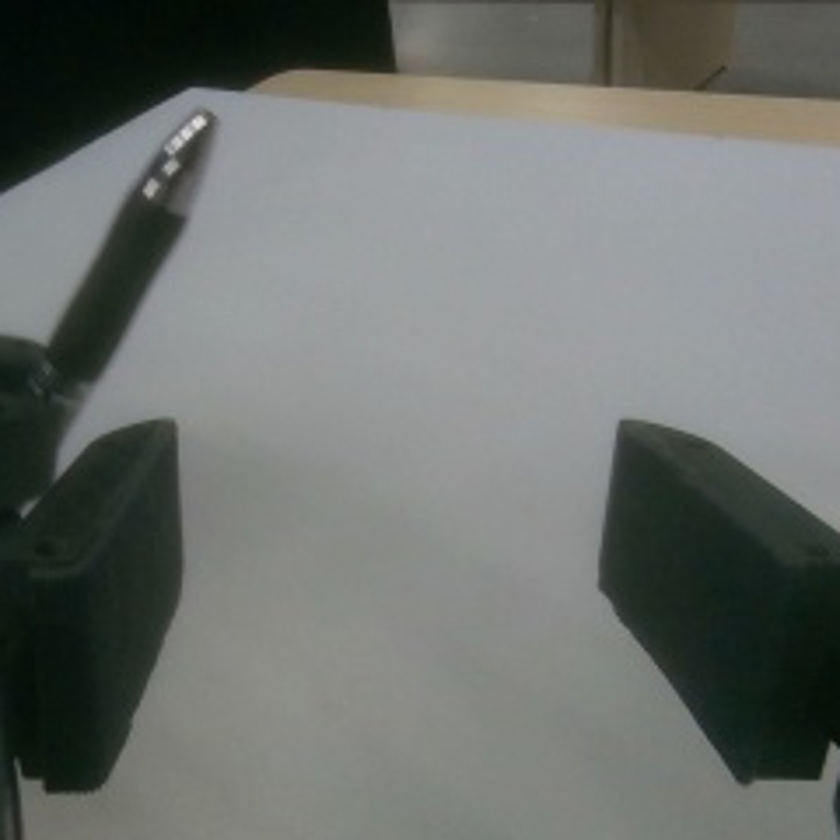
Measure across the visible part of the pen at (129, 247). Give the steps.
Physical size: about 1.0 cm
Opposite edges: (107, 235), (159, 265)
Size in pixels = sqrt((159 - 107)^2 + (265 - 235)^2) = 60 px
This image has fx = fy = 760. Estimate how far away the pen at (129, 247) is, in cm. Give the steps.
Depth = focal length * physical size / size in pixels = 760 * 1.0 / 60 = 12.7 cm
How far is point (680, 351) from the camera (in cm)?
25.3
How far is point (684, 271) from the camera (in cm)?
28.5
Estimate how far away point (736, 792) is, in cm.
15.4
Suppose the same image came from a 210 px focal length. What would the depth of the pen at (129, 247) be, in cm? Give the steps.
Depth = focal length * physical size / size in pixels = 210 * 1.0 / 60 = 3.5 cm
